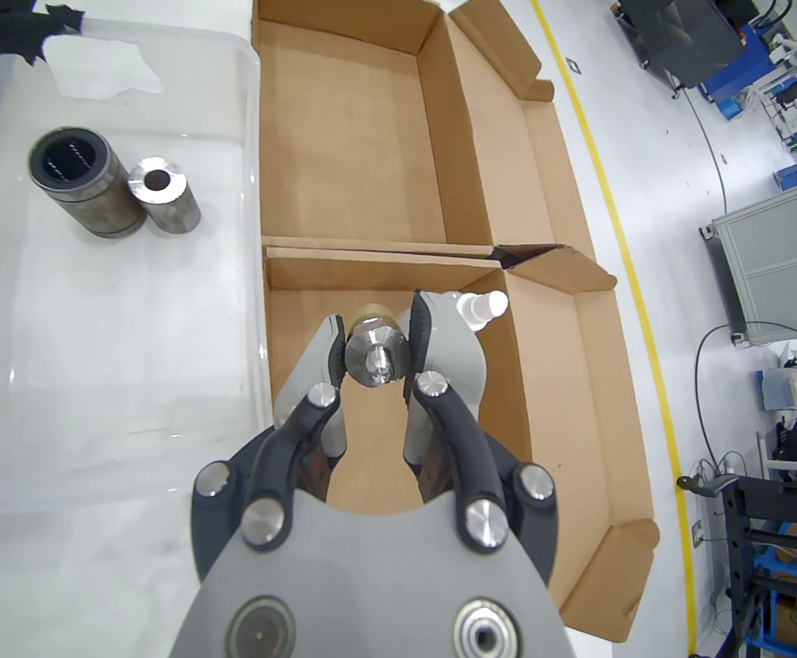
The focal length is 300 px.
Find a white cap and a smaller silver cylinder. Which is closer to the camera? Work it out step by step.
White cap: at (477, 309), depth: about 18.9 cm
Smaller silver cylinder: at (159, 184), depth: about 22.1 cm
Depths: 18.9 < 22.1
Closer to the camera: white cap
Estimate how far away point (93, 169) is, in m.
0.183
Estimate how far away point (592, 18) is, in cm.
224.4
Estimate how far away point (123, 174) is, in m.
0.208
